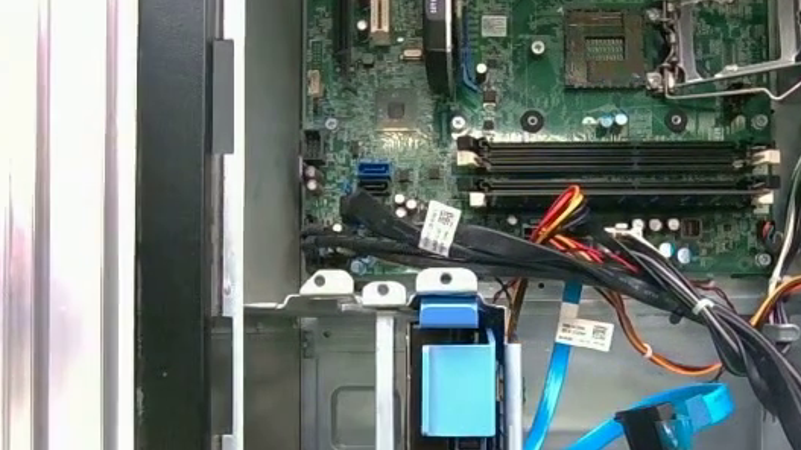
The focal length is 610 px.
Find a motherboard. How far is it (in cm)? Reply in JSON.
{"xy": [485, 75], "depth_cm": 31.4}
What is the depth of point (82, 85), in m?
0.34
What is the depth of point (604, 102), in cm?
31.5
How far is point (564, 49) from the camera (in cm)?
31.5
